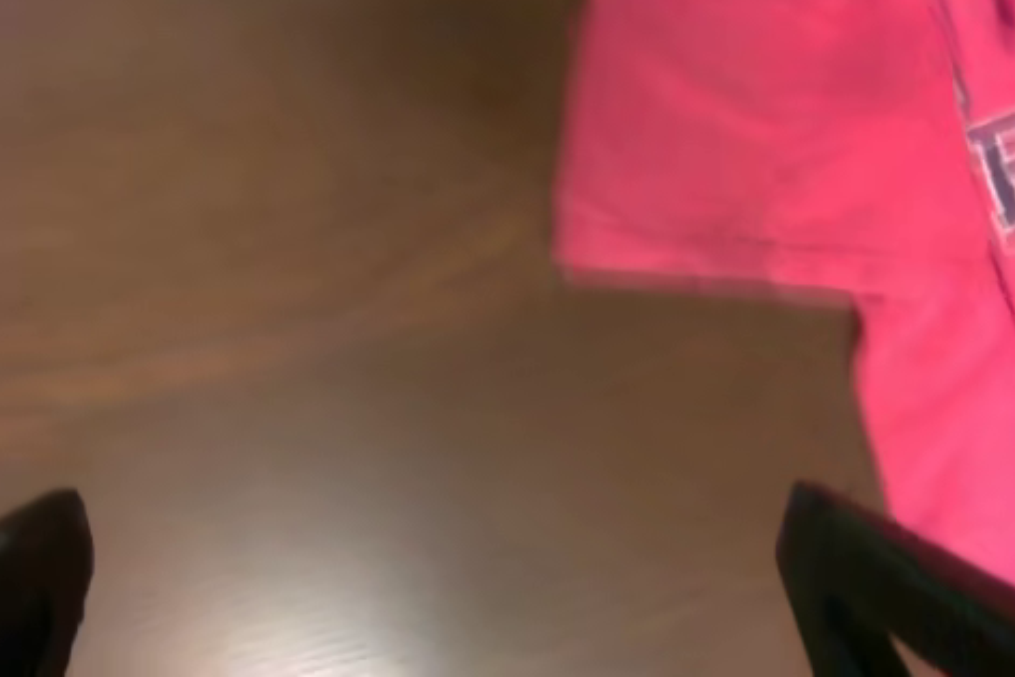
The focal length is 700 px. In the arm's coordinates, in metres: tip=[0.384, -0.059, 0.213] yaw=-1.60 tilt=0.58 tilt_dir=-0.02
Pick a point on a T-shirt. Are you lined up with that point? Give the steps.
T-shirt: at (781, 117)
Going straight down, the gripper lands at: (433, 440)
Error right in the image ≈ 0.163 m
Error up in the image ≈ 0.150 m
Image right, in the arm's axes = (cos(yaw), sin(yaw)) = (cos(-1.60), sin(-1.60)) = (-0.029, -1.000)
Image up, in the arm's axes = (-sin(yaw), cos(yaw)) = (1.000, -0.029)
Move = error right × image right + error up × image up = 0.163 × (-0.029, -1.000) + 0.150 × (1.000, -0.029) = (0.145, -0.167) m
New position = tip + move = (0.384, -0.059) + (0.145, -0.167) = (0.529, -0.226) m
Distance to move = √(0.145² + (-0.167)²) = 0.221 m
Lined up (within 0.02 m)? 0.221 ≥ 0.02, so no
